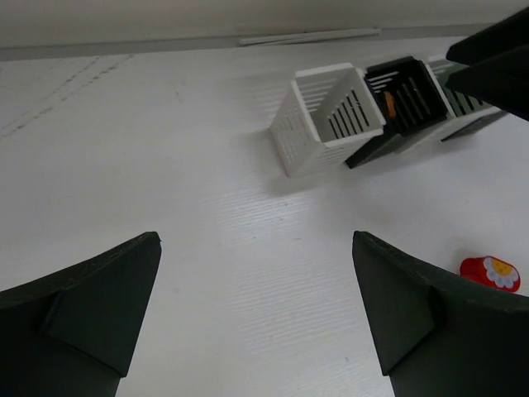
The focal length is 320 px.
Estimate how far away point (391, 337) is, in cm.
10.6
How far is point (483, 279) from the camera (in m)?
0.40
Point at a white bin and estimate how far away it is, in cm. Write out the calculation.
Pixel: (329, 115)
Endpoints: (272, 136), (372, 96)
Size in the image = sqrt((372 - 272)^2 + (136 - 96)^2) = 108 px
True size: about 12.7 cm
Depth = focal length * true size / size in the image = 320 * 12.7 / 108 = 37.6 cm
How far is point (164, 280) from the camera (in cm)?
34.7
